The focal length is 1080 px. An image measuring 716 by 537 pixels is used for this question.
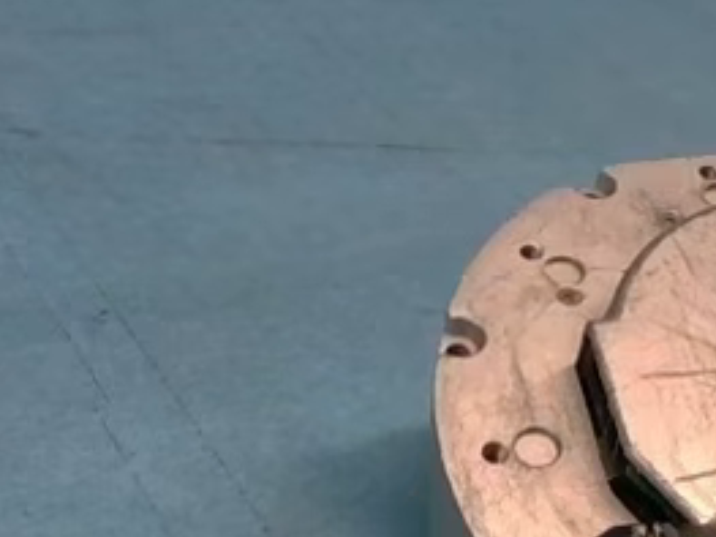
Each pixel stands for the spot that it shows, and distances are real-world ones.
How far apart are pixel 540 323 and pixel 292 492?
0.040 meters

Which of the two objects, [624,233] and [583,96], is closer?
[624,233]

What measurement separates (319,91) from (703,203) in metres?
0.105

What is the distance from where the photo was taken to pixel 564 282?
0.133 metres

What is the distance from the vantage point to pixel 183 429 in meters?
0.146

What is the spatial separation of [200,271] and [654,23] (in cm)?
19.4

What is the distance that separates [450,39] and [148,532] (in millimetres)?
167

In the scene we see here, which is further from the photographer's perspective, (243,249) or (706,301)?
(243,249)

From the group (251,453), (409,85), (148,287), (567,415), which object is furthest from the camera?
(409,85)

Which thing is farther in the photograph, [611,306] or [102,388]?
[102,388]

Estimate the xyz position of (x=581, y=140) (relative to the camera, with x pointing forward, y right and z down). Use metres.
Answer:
(0.240, 0.049, -0.028)

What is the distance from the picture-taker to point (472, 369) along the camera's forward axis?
0.408ft

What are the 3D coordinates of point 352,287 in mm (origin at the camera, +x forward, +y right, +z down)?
(178, -1, 4)

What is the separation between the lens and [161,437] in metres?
0.144

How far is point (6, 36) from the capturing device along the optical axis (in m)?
0.222

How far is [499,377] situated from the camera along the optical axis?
12.4 cm

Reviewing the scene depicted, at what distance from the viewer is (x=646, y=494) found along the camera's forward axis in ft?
0.356

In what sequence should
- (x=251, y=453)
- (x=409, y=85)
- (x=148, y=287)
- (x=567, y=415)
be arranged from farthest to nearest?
1. (x=409, y=85)
2. (x=148, y=287)
3. (x=251, y=453)
4. (x=567, y=415)

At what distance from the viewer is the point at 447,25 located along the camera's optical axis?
0.273 meters

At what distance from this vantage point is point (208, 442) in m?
0.145

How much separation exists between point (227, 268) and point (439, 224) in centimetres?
4.3

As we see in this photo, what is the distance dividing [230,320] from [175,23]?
96mm

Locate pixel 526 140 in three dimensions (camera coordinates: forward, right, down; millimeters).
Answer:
(233, 36, -27)
